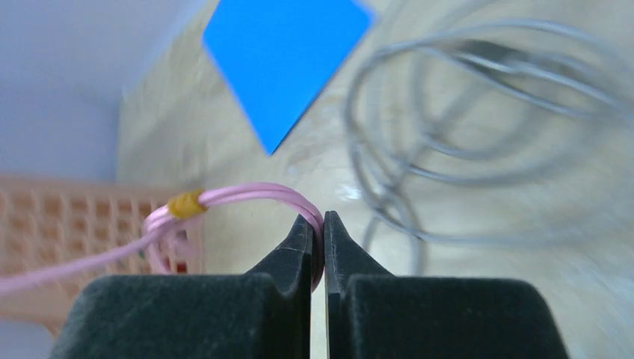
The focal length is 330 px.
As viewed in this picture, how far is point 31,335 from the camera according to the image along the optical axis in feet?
1.95

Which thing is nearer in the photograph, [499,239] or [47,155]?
[499,239]

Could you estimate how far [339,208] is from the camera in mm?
267

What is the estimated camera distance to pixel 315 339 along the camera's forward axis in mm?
96

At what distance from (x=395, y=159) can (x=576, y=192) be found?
0.11 meters

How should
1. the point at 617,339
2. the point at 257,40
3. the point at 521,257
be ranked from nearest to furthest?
the point at 617,339
the point at 521,257
the point at 257,40

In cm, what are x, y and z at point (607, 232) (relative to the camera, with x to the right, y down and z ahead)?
(13.2, 2.2, 14.9)

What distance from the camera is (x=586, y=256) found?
154 millimetres

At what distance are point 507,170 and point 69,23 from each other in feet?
2.20

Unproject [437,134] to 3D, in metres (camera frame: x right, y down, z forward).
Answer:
(0.075, -0.033, 0.213)

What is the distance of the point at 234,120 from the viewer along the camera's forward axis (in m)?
0.40

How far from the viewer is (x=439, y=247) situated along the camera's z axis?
20.5 centimetres

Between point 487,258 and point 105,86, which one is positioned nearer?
point 487,258

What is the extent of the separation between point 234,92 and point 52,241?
24.1 cm

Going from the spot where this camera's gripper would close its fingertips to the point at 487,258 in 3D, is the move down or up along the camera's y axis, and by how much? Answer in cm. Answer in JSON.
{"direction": "down", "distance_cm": 2.7}

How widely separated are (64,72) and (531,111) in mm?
796

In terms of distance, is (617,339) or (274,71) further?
(274,71)

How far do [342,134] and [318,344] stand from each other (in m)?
0.20

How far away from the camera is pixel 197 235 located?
40.2 cm

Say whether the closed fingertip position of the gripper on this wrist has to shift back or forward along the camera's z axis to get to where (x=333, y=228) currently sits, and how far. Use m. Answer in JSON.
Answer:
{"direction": "back", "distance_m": 0.032}

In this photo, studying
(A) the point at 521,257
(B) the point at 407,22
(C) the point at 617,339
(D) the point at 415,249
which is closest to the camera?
(C) the point at 617,339

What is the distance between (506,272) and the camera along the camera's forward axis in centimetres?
17.7

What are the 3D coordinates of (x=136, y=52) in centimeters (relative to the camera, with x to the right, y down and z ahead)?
(-35.0, -24.8, 60.2)

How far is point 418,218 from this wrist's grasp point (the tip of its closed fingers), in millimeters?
94

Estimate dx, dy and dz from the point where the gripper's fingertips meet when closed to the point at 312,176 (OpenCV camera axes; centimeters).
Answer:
(-0.8, -2.3, 14.3)

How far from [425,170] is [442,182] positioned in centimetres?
1.5

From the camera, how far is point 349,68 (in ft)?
0.90
